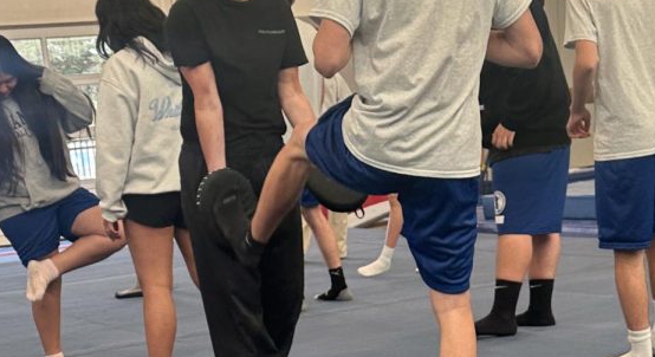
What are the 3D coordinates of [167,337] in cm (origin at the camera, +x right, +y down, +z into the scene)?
(-47, 47, 310)

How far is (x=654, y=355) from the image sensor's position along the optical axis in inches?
126

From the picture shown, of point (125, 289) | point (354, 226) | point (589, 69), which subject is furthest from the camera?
point (354, 226)

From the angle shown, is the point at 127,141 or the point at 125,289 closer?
the point at 127,141

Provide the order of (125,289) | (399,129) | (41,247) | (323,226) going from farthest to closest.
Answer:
(125,289) → (323,226) → (41,247) → (399,129)

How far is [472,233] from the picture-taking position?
225 cm

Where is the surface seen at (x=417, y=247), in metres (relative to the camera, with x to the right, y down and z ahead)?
(0.19, 0.14, 2.25)

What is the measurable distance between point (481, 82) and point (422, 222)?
160cm

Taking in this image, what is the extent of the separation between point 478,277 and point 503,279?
1.55 metres

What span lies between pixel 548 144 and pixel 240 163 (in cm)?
143

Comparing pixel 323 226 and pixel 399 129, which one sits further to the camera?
pixel 323 226

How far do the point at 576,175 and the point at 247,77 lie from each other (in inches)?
238

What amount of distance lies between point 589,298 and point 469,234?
2.19m

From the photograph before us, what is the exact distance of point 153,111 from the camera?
302cm

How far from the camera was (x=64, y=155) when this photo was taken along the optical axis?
348cm

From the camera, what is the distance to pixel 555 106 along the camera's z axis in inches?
144

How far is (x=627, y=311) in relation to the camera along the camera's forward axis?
2.99 m

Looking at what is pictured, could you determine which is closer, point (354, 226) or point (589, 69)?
point (589, 69)

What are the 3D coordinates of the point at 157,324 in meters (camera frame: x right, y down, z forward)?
(-0.50, 0.43, 3.06)

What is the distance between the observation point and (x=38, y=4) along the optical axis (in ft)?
31.8

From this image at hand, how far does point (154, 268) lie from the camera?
9.90ft

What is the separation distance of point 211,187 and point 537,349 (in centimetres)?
146

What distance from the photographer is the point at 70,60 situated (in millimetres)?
10012
